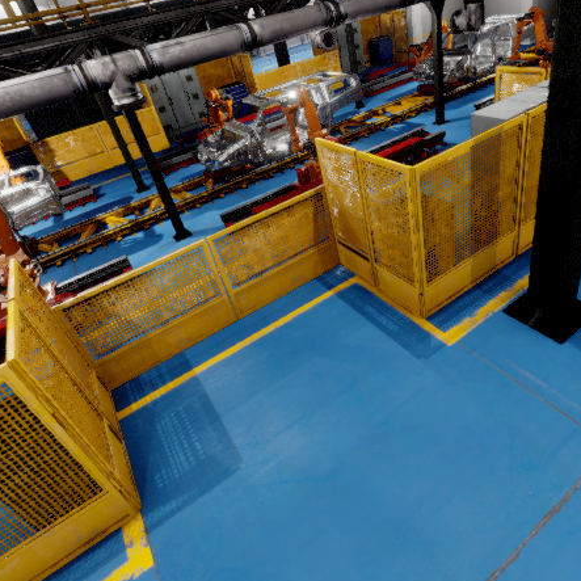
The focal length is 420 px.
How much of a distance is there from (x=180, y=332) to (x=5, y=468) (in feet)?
9.20

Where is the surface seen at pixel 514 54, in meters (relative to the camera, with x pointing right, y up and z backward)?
(7.27, 7.65, -12.33)

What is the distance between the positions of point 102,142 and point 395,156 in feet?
36.4

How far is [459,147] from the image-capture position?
4605mm

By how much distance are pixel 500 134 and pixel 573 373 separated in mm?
3141

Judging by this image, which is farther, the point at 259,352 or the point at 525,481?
the point at 259,352

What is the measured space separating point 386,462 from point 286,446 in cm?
110

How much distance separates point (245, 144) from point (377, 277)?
584 centimetres

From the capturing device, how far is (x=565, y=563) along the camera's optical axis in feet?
11.0

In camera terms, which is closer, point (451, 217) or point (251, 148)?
point (451, 217)

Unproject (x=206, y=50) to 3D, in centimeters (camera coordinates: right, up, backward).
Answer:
(-149, 435, -739)

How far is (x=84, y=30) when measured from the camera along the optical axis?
273 inches

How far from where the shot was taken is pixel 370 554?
3794 millimetres

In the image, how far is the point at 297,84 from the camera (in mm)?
11376

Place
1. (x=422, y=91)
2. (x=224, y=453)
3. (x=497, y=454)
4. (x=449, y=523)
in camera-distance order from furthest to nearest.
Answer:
(x=422, y=91), (x=224, y=453), (x=497, y=454), (x=449, y=523)

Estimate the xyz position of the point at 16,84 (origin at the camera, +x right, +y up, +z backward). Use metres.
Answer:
(-4.11, 3.15, -6.51)

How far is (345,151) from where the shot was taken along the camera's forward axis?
211 inches

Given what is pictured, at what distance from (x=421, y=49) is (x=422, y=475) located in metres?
16.8

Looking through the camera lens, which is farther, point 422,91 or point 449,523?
point 422,91

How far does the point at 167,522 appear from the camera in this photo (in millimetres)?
4517

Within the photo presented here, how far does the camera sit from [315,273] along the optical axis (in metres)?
7.10

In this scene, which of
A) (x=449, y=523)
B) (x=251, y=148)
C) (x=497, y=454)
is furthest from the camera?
(x=251, y=148)

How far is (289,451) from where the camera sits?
15.6 ft
